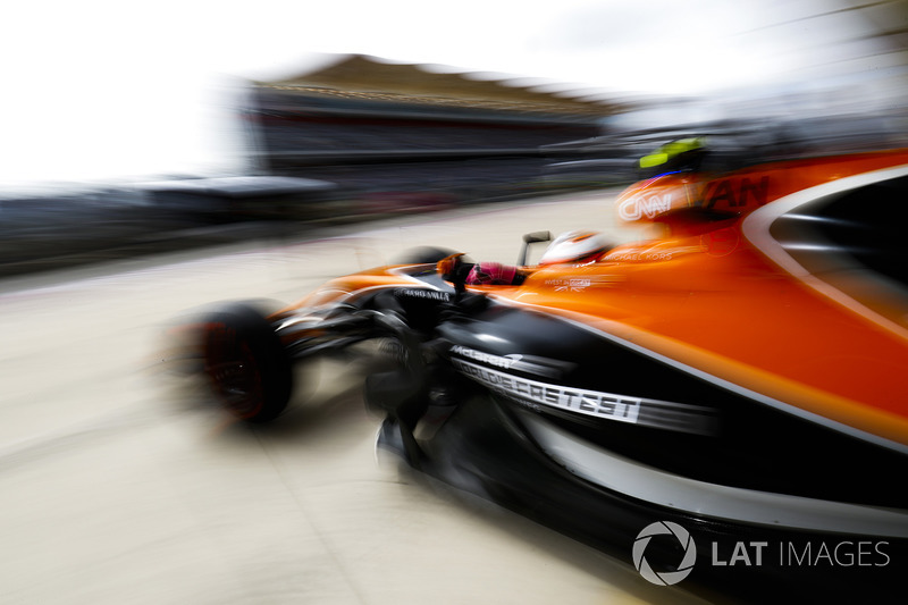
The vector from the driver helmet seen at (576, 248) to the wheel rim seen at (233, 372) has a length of 1.5 meters.
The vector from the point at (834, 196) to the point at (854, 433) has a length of 0.6 meters.
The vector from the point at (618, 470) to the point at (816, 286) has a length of 0.7 meters.
